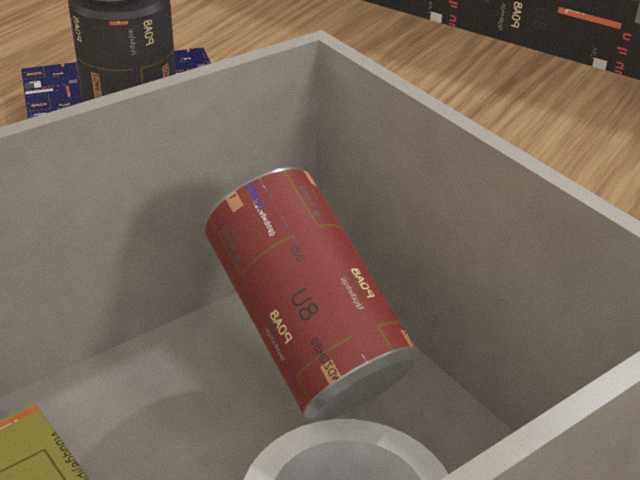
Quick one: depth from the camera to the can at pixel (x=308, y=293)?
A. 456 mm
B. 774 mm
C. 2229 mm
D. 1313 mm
A. 456 mm
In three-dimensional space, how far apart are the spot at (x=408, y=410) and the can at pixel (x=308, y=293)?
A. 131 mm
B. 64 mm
A. 131 mm
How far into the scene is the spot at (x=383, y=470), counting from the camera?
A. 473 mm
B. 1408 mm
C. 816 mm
A. 473 mm
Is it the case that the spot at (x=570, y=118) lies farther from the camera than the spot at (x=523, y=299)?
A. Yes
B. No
A. Yes
